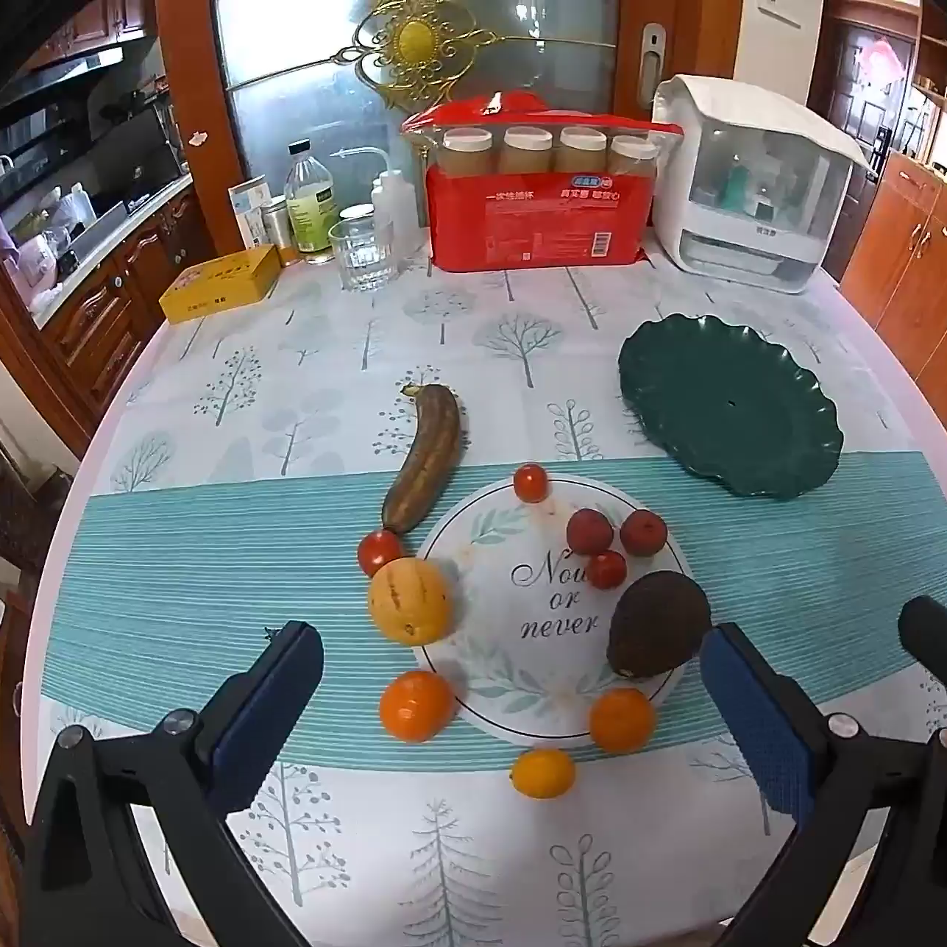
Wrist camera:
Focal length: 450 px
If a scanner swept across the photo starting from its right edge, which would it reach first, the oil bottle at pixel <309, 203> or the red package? the red package
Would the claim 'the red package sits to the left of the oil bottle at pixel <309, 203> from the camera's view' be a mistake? yes
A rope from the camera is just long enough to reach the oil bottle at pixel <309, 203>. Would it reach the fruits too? yes
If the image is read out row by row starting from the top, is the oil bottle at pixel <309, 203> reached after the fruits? no
